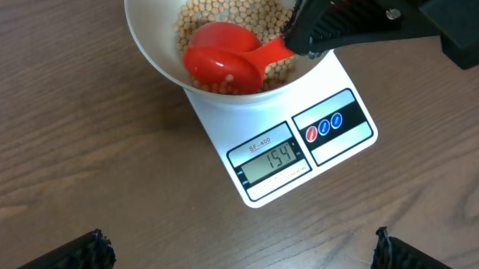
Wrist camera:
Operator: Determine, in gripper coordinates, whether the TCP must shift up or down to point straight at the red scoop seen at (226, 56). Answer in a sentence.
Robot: For pointing at the red scoop seen at (226, 56), the required vertical shift in the gripper's own frame is up.
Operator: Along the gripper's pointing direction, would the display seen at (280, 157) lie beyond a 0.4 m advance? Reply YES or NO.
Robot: NO.
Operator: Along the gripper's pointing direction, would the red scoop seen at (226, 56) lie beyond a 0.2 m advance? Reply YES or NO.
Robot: NO.
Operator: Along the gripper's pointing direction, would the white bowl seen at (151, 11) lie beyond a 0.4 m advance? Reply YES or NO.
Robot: NO.
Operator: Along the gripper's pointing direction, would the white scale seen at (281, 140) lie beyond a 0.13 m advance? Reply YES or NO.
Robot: YES.
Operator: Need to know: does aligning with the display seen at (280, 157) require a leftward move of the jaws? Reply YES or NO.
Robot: NO.
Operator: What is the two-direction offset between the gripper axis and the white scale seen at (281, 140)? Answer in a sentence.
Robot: The in-plane displacement from the gripper axis to the white scale seen at (281, 140) amounts to 1.4 in to the right and 1.4 in down.
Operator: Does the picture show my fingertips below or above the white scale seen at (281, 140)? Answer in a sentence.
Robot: The fingertips appear below the white scale seen at (281, 140) in the picture.
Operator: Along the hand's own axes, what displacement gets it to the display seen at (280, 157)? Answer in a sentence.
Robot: The TCP reaches the display seen at (280, 157) after a tool-frame translation of 1.3 in to the right, 2.0 in down and 6.8 in forward.
